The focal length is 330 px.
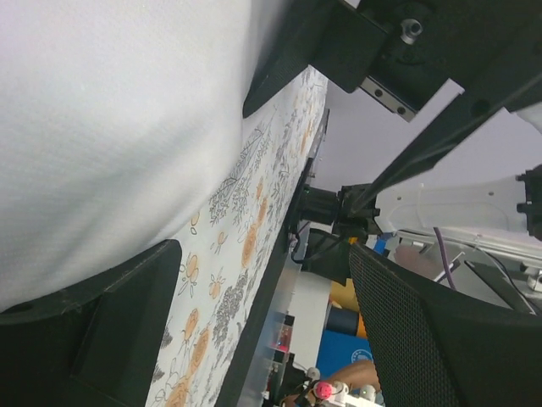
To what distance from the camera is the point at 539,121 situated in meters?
0.29

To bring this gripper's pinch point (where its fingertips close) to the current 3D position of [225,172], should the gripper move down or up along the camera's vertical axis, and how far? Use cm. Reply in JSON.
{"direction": "up", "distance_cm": 3.9}

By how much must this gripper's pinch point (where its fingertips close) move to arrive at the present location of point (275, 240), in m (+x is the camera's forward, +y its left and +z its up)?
(0.310, -0.017, -0.029)

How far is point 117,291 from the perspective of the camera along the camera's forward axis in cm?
9.0

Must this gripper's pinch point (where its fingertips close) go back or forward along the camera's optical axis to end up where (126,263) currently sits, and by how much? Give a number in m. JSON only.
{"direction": "back", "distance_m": 0.038}

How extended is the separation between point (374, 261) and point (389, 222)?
44.1 centimetres

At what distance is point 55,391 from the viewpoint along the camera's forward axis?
68mm

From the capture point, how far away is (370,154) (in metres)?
0.84

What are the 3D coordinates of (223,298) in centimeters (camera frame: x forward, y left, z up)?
(26.6, 3.2, -7.3)

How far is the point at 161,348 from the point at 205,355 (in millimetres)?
87

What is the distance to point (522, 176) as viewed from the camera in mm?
422

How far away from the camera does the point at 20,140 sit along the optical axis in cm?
7.3

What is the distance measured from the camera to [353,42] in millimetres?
215

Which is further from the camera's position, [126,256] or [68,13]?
[126,256]

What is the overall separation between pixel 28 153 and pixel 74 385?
53 millimetres

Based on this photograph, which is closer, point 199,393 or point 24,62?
point 24,62

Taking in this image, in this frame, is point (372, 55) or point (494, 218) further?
point (494, 218)

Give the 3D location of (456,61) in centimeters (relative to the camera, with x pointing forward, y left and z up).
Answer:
(18.3, -10.7, 8.1)

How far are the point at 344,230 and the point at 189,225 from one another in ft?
1.40

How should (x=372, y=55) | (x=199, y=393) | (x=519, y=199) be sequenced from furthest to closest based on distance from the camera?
(x=519, y=199) > (x=199, y=393) > (x=372, y=55)

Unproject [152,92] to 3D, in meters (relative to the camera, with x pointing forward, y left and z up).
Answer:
(0.112, 0.038, 0.038)

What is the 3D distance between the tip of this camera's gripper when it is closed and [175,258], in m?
0.04

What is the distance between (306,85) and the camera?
0.43m

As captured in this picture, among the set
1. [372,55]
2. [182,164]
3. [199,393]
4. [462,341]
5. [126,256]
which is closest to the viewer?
[462,341]

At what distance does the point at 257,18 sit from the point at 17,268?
0.537 feet

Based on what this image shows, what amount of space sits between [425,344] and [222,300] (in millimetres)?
204

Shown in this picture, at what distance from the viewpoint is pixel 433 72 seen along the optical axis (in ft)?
0.68
